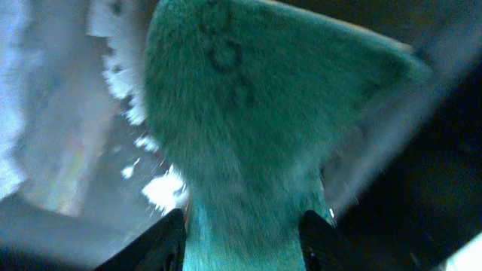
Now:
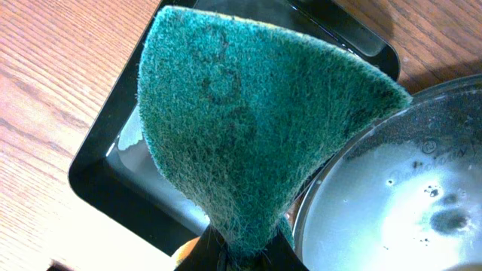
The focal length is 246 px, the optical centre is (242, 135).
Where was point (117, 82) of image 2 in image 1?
out of view
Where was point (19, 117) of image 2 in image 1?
out of view
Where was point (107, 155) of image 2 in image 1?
out of view
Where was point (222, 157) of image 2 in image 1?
moved
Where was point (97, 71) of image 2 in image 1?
out of view
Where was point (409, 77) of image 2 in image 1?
out of view
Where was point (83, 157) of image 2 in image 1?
out of view
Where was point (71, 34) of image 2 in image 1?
out of view
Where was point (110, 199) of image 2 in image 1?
out of view
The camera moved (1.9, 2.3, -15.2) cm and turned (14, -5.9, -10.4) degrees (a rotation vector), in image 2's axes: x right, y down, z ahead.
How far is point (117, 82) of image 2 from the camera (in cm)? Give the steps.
Same point in image 1: out of view, so can't triangulate
Estimated depth ≈ 20.4 cm
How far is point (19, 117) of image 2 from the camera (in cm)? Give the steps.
Same point in image 1: out of view, so can't triangulate
Estimated depth ≈ 26.5 cm
